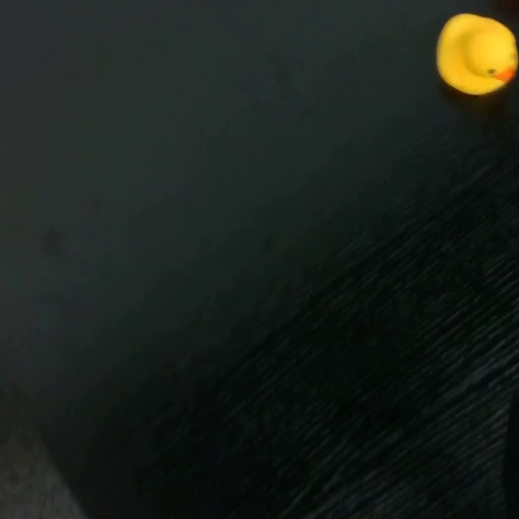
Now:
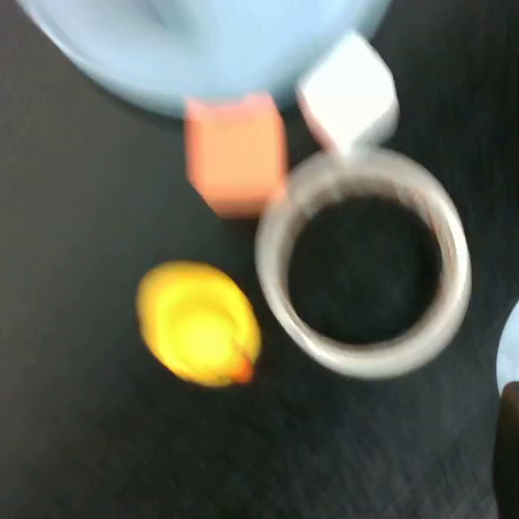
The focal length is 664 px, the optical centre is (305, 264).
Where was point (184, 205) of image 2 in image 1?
out of view
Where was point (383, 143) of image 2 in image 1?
out of view
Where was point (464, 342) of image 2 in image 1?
out of view
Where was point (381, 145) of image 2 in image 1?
out of view
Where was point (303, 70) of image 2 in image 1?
out of view
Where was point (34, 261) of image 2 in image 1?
[353, 9]
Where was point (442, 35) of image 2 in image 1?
out of view
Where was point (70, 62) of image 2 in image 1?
out of view
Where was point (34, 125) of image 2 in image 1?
out of view
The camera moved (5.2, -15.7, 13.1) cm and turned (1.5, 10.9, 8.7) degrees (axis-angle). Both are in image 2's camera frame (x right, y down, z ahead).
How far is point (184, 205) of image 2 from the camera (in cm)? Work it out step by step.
Match in image 1: out of view, so can't triangulate
Estimated depth: about 33.2 cm
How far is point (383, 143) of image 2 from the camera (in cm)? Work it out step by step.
Match in image 1: out of view, so can't triangulate
Estimated depth: about 33.2 cm
